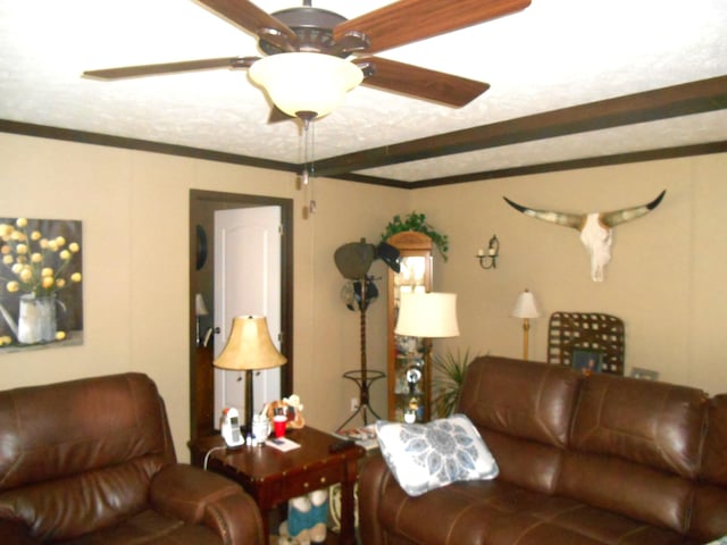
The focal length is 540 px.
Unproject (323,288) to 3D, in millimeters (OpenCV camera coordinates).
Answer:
(-352, 144, 4703)

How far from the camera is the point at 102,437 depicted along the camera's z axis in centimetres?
256

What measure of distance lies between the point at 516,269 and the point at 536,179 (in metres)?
0.78

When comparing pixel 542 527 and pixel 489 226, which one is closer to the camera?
pixel 542 527

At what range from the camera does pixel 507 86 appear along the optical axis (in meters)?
2.49

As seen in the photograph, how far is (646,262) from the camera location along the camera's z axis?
394 cm

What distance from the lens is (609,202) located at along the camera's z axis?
4.13 metres

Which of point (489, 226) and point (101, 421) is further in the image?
point (489, 226)

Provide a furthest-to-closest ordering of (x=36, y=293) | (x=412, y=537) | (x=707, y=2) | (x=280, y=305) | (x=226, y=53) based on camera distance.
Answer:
(x=280, y=305)
(x=36, y=293)
(x=412, y=537)
(x=226, y=53)
(x=707, y=2)

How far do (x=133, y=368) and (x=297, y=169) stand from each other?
1.98m

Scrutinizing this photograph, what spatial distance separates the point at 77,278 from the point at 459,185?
11.0 ft

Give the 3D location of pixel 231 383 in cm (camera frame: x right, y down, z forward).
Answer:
(-114, 95, 465)

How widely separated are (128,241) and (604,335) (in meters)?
3.48

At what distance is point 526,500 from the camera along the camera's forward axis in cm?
258

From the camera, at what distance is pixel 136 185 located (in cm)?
356

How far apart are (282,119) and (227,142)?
159 cm

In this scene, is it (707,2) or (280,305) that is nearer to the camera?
(707,2)

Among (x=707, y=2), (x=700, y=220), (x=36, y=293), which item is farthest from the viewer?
(x=700, y=220)

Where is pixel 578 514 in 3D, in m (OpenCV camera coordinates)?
(0.96, 1.08, 2.41)

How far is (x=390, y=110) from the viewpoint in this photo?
113 inches

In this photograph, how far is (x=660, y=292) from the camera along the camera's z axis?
387 cm

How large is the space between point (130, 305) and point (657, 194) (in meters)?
3.75

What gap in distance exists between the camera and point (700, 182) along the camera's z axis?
3.69m
